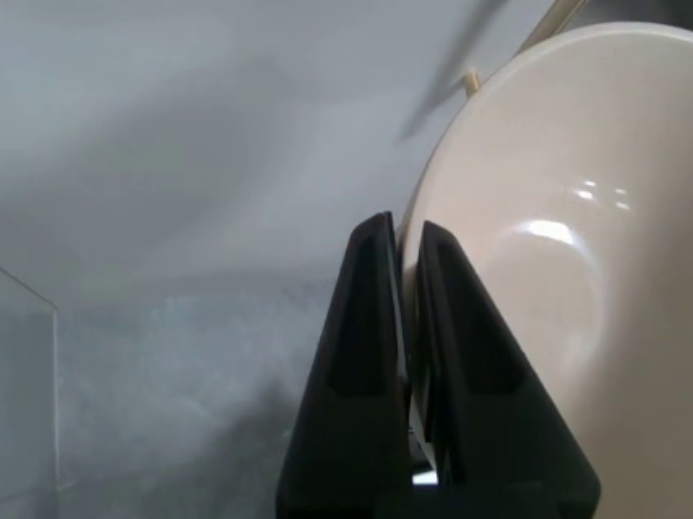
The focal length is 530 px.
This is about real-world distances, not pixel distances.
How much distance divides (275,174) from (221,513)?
555 millimetres

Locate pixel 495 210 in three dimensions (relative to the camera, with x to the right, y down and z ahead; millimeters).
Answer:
(44, -14, 153)

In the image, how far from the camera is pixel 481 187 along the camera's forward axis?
145 mm

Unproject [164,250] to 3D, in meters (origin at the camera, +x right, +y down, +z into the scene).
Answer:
(-0.175, -0.009, 0.516)

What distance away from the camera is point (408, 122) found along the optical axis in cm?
35.1

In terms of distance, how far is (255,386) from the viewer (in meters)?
0.784

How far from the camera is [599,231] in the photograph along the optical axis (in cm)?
16.2

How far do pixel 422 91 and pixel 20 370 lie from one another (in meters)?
0.566

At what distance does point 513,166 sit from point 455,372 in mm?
87

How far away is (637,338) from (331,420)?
13.2 cm

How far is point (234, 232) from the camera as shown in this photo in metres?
0.506

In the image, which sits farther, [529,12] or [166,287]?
[166,287]

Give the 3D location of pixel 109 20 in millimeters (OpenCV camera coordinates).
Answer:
(-95, -97, 215)

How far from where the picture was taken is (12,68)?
0.234 meters

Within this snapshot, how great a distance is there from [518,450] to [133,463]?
77.1 centimetres

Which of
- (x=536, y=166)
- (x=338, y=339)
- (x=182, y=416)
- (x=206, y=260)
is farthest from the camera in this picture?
(x=182, y=416)

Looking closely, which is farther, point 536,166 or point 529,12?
point 529,12

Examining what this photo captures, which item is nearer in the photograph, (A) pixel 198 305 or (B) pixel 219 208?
(B) pixel 219 208

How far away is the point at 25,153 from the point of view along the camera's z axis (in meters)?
0.302

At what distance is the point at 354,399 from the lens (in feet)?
0.241

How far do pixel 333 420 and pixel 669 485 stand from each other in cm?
12.5

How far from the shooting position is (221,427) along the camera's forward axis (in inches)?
29.95

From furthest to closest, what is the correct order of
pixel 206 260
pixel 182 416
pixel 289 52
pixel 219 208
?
pixel 182 416, pixel 206 260, pixel 219 208, pixel 289 52
